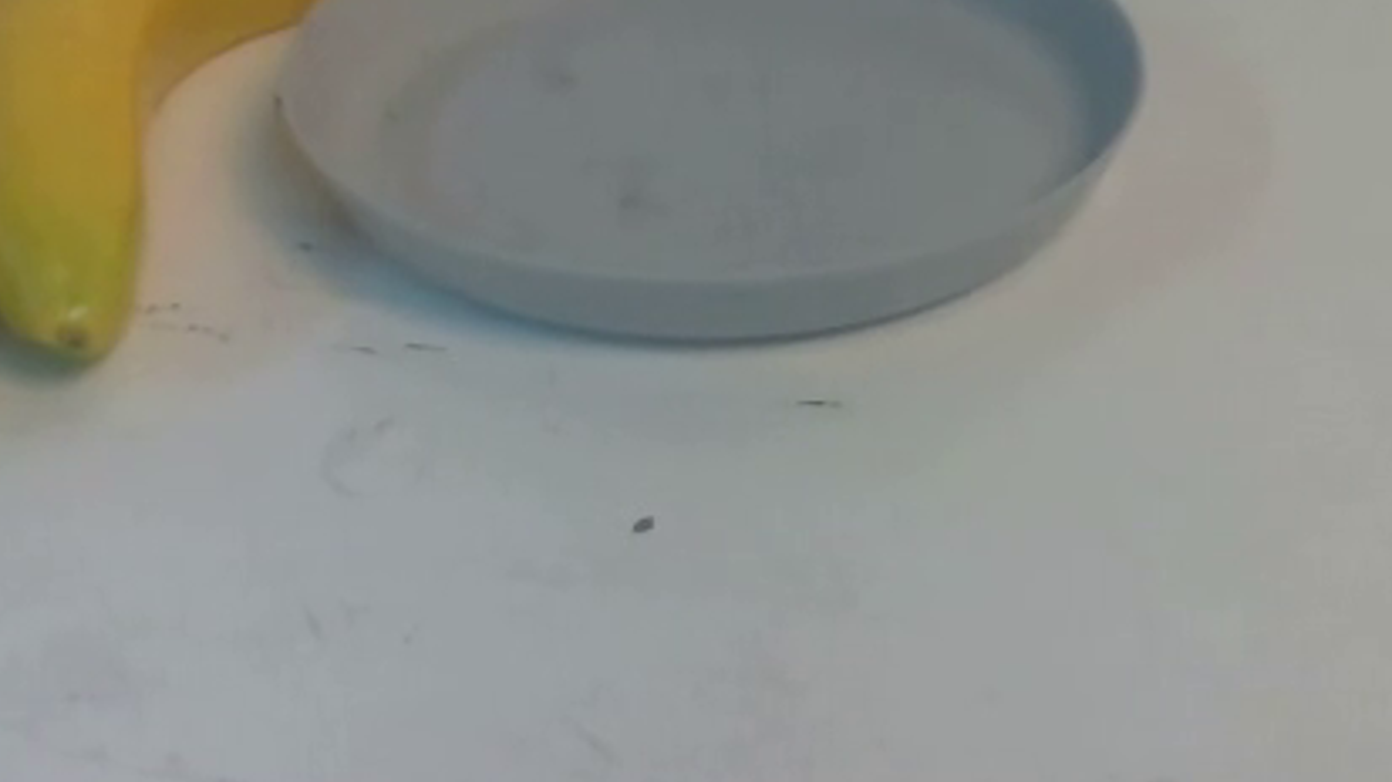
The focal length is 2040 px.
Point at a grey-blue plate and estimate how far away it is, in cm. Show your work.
Position in the image: (692, 106)
Edge pixels: (284, 109), (1134, 109)
Size in pixels = 1134 - 284 = 850 px
True size ≈ 18.4 cm
Distance = focal length * true size / size in pixels = 2040 * 18.4 / 850 = 44.2 cm
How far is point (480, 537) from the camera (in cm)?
36.0
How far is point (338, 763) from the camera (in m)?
0.318
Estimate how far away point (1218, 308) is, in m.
0.417
